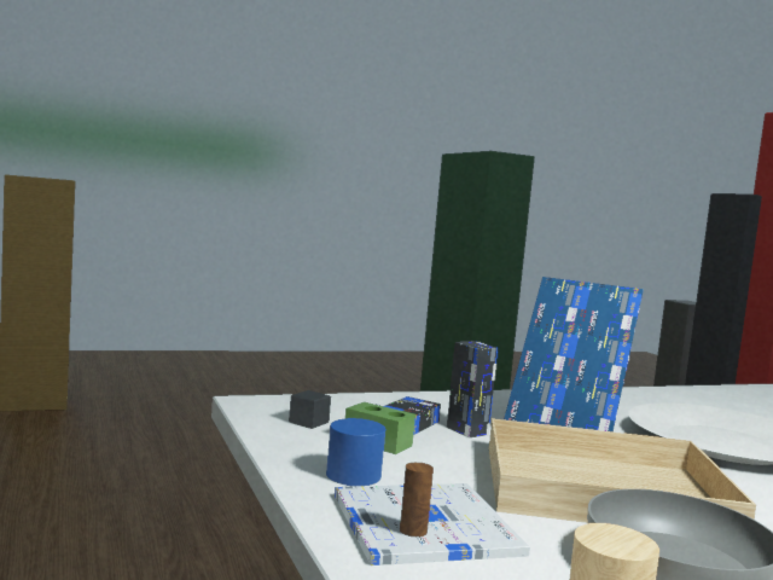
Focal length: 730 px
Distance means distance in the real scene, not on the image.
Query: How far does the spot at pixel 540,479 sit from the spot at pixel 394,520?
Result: ~0.138 m
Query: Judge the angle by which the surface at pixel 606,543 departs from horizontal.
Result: ~0°
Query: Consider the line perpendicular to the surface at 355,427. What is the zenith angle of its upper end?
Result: ~0°
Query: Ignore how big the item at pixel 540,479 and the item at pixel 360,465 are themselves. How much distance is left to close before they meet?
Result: ~0.108 m
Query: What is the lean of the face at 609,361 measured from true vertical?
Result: ~31°
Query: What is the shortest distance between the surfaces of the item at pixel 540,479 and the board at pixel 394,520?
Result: ~0.010 m
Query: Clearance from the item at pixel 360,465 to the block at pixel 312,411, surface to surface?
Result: ~0.115 m
